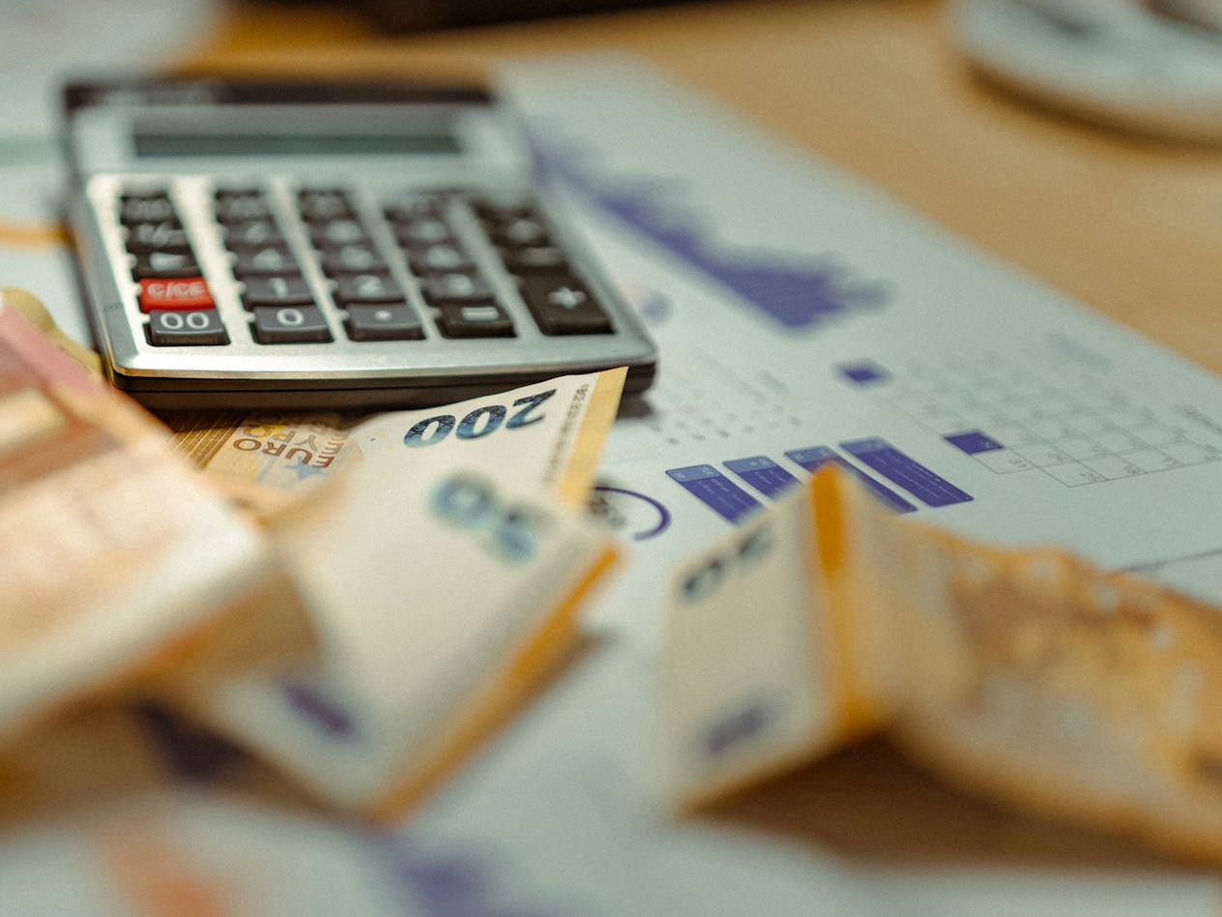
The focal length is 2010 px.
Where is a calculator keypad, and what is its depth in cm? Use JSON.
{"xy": [348, 267], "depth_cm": 38.8}
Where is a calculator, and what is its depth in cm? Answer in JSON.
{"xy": [325, 248], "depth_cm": 39.5}
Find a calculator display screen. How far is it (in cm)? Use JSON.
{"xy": [291, 142], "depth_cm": 45.2}
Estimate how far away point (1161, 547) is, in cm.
34.7
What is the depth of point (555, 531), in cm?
30.9
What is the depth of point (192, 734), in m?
0.297
